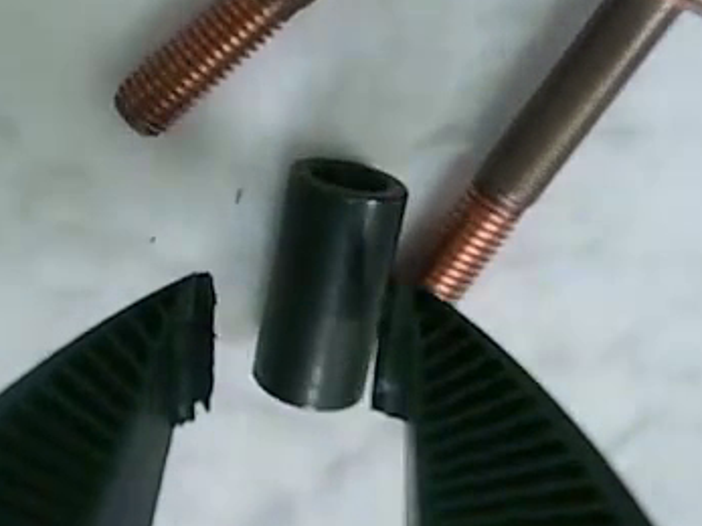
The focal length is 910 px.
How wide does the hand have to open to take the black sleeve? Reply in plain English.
Edge to edge, the black sleeve spans 1.7 centimeters.
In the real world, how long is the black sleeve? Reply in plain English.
Judging from the image, the black sleeve is about 3.8 centimeters long.
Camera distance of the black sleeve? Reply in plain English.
From the viewpoint of this photo, the black sleeve is 13.1 centimeters away.
